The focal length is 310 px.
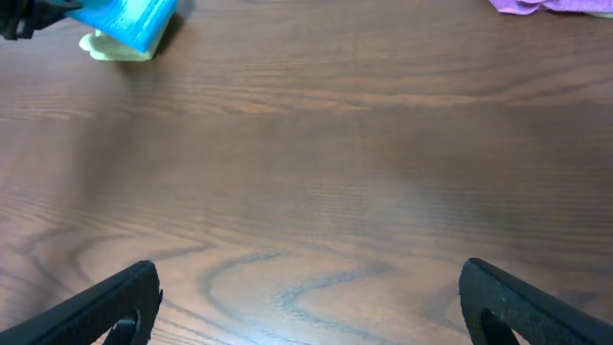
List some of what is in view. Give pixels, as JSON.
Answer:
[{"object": "purple cloth", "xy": [550, 5]}]

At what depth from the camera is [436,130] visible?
337 mm

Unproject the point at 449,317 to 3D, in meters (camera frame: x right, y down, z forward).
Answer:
(0.126, 0.126, 0.265)

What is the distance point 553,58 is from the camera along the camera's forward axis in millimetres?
331

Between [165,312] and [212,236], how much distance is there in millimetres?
95

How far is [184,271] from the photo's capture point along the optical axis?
0.354 meters

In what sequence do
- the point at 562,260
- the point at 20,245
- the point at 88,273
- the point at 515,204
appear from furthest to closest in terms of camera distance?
the point at 20,245, the point at 88,273, the point at 515,204, the point at 562,260

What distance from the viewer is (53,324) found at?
64 mm

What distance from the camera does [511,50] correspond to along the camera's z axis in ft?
1.143

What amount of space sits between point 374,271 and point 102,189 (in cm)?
39.1

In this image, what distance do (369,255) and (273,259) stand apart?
10.0 cm

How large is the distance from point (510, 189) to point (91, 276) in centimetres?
48.7

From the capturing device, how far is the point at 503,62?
34.6cm

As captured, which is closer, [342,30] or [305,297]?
[305,297]

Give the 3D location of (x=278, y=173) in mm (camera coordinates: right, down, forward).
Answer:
(-30, 3, 371)

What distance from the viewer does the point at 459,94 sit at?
346mm

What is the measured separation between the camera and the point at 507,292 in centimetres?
7.1
